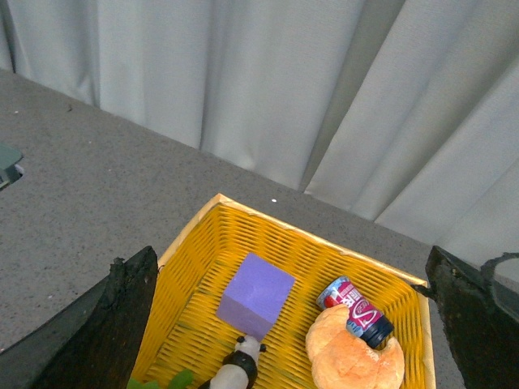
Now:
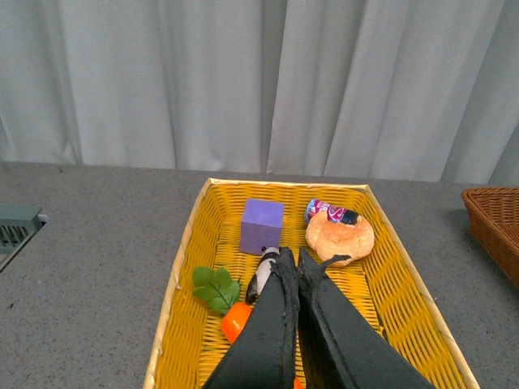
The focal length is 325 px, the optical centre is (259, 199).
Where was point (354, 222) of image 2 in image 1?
[383, 345]
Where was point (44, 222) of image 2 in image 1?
[21, 175]
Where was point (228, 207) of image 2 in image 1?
[230, 238]
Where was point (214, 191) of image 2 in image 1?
[219, 214]
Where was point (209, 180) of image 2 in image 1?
[219, 196]
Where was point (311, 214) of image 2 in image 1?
[329, 302]
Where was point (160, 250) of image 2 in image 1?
hidden
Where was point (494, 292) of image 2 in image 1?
out of view
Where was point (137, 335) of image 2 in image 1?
out of view
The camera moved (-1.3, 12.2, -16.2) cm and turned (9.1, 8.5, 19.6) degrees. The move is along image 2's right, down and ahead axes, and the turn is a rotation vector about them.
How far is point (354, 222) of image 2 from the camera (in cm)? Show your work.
In image 1: (383, 345)
Lens distortion: small
With the camera's turn undone = (383, 345) rotated by (-9.1, -8.5, -19.6) degrees = (389, 356)
Parallax in y = 356 − 222 = 134 px
Pixels from centre = 356 − 199 = 157 px
Depth = (focal length × move down − pixels from centre × move ahead) / parallax = (325 × 12.2 − 157 × (-16.2)) / 134 = (3965 − (-2543.4)) / 134 = 6508.4 / 134 = 48.6 cm
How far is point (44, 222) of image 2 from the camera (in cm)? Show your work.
In image 1: (21, 175)
Lens distortion: small
With the camera's turn undone = (21, 175) rotated by (-9.1, -8.5, -19.6) degrees = (-52, 330)
Parallax in y = 330 − 222 = 108 px
Pixels from centre = 330 − 199 = 131 px
Depth = (focal length × move down − pixels from centre × move ahead) / parallax = (325 × 12.2 − 131 × (-16.2)) / 108 = (3965 − (-2122.2)) / 108 = 6087.2 / 108 = 56.4 cm
